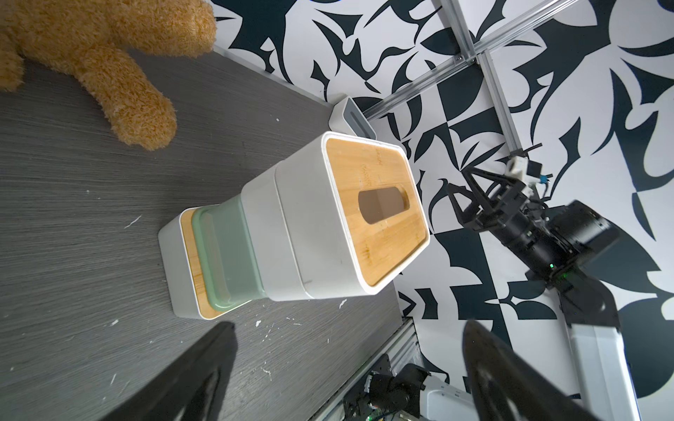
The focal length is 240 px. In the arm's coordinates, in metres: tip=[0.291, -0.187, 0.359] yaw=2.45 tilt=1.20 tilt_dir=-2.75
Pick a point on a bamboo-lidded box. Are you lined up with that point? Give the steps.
Bamboo-lidded box: pixel (321, 230)
Going straight down, the gripper lands at: (130, 339)
Error right in the image ≈ 0.035 m
Error up in the image ≈ 0.068 m
Image right, in the arm's axes = (cos(yaw), sin(yaw)) = (cos(2.45), sin(2.45)) = (-0.770, 0.638)
Image up, in the arm's axes = (-sin(yaw), cos(yaw)) = (-0.638, -0.770)
Move = error right × image right + error up × image up = 0.035 × (-0.770, 0.638) + 0.068 × (-0.638, -0.770) = (-0.070, -0.030) m
Goal = tip + move = (0.291, -0.187) + (-0.070, -0.030) = (0.221, -0.217) m
Distance to move = √((-0.070)² + (-0.030)²) = 0.076 m
Lined up (within 0.02 m)? 0.076 ≥ 0.02, so no
